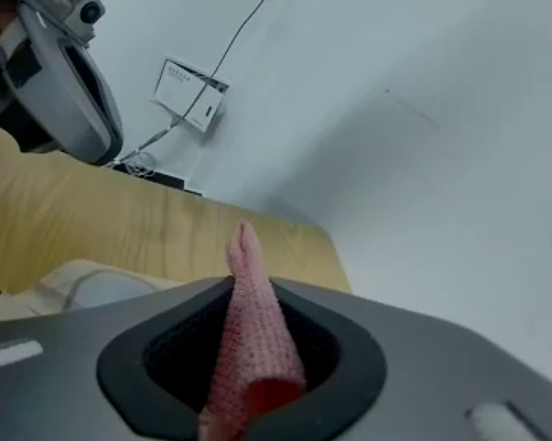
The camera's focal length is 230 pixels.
Input: Distance of the surface at <339, 180> from the lens?
A. 0.200 m
B. 0.097 m
C. 0.412 m
Output: C
Input: Tell me how far into the scene the surface at <152, 237> sits, measured from the camera.
A. 0.223 m
B. 0.485 m
C. 0.103 m
Output: A
Input: Where along the depth axis is the surface at <221, 178>, counting from the camera?
A. 0.288 m
B. 0.419 m
C. 0.892 m
D. 0.612 m
Output: C
Input: Please tell me the depth of the surface at <81, 219> as seen from the camera.
A. 0.342 m
B. 0.181 m
C. 0.096 m
Output: B
Input: How far is the surface at <166, 41> from me, looking through this camera?
A. 0.633 m
B. 1.241 m
C. 0.322 m
D. 2.434 m
Output: A
Input: Determine whether the surface at <247, 204> is positioned at a distance of less than 0.39 m from the camera.
A. No
B. Yes
Output: A
